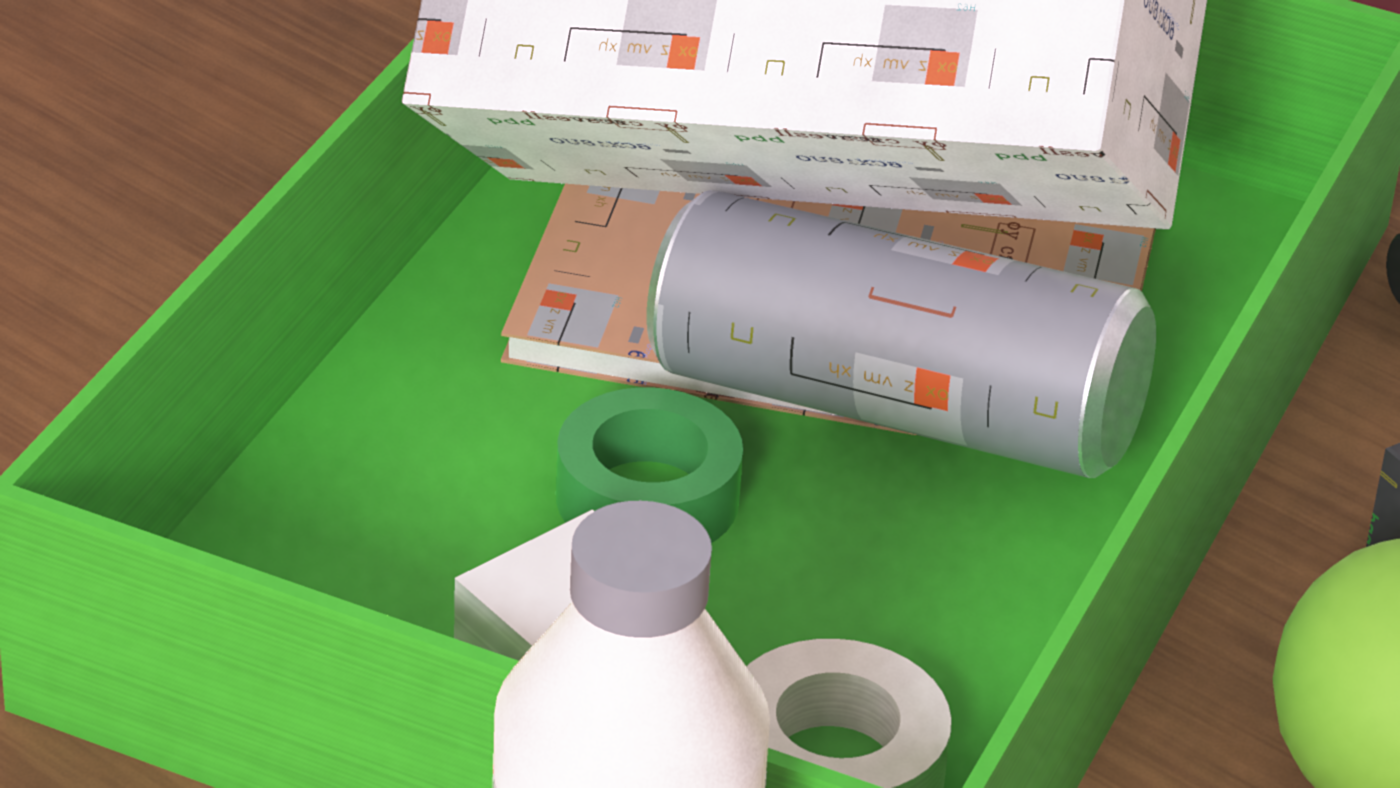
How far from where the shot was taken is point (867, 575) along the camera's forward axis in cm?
111.0

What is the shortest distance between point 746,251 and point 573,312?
0.079 m

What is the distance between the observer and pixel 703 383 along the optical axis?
45.92 inches

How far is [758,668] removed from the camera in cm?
105.1

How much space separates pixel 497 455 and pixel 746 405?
7.5cm

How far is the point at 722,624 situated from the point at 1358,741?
180 mm

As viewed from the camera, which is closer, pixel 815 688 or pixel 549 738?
pixel 549 738

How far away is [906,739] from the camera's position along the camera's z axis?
1033mm

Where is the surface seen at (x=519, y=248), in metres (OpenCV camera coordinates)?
(-0.054, -0.044, 1.219)

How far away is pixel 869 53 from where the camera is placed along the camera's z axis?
106.6 cm

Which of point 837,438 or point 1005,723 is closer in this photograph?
point 1005,723

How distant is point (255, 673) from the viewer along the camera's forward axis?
1007 millimetres

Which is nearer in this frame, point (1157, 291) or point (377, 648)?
point (377, 648)

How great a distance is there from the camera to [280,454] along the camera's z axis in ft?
3.735

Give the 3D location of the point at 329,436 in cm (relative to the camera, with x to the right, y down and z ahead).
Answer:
(-10.4, 1.2, 114.6)

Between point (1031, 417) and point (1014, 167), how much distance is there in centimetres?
7.0

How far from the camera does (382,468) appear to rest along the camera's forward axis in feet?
3.727
